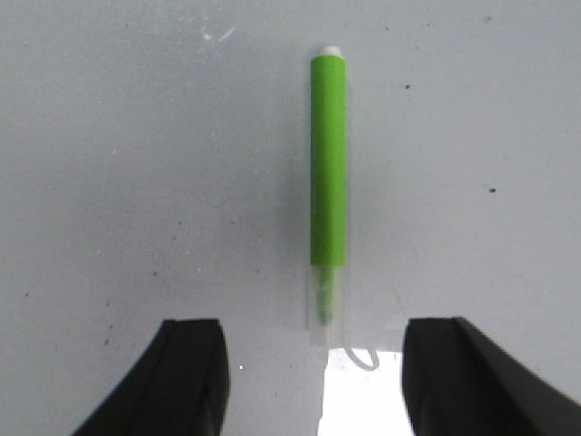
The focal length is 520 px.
| measured depth of the surface at column 210, row 137 | 0.246m. |
| measured depth of the green marker seen at column 328, row 179 | 0.242m. |
| measured depth of the surface at column 286, row 145 | 0.246m. |
